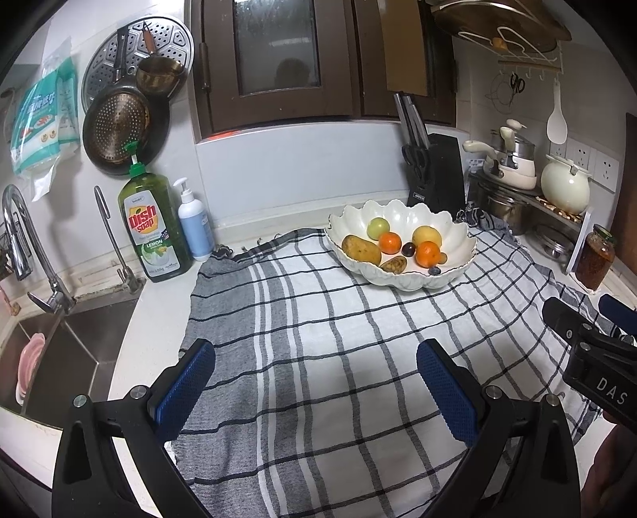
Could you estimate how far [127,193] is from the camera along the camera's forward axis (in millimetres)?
343

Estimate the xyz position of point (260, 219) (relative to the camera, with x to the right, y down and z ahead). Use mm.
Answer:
(-132, -121, 561)

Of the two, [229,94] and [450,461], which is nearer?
[450,461]

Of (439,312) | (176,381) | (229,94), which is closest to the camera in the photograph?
(176,381)

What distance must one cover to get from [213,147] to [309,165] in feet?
0.73

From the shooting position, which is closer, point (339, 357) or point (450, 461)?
point (450, 461)

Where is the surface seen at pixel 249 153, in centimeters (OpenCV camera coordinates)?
(-14.6, -25.7, 48.0)

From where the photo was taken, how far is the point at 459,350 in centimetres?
27.7

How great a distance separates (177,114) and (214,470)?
1.967 feet

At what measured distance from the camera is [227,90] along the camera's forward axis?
426 millimetres

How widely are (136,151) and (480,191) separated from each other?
862mm

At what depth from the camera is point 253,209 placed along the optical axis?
0.56 meters

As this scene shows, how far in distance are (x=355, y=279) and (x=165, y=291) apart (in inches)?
14.71

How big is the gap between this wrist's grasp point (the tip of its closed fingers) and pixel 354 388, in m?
0.17

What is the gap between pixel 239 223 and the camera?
1.815ft

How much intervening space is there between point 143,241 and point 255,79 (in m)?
0.43

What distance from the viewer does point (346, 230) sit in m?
0.50

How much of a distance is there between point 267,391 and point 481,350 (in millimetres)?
287

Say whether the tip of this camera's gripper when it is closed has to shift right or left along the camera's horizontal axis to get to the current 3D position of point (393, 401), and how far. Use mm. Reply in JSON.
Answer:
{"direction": "right", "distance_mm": 87}

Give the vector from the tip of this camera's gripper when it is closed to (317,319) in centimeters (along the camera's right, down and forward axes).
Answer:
(0.3, 3.6, 22.1)

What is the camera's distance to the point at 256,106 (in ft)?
1.51

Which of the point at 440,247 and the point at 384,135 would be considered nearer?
the point at 440,247

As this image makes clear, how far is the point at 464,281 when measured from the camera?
15.40 inches

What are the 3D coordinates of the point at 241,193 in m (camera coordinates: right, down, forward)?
(-0.171, -0.178, 0.526)

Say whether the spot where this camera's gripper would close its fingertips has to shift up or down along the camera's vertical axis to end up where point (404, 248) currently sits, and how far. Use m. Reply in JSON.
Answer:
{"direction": "up", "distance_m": 0.078}

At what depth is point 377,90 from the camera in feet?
1.69

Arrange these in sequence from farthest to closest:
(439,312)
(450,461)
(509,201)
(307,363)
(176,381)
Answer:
(509,201) → (439,312) → (307,363) → (450,461) → (176,381)
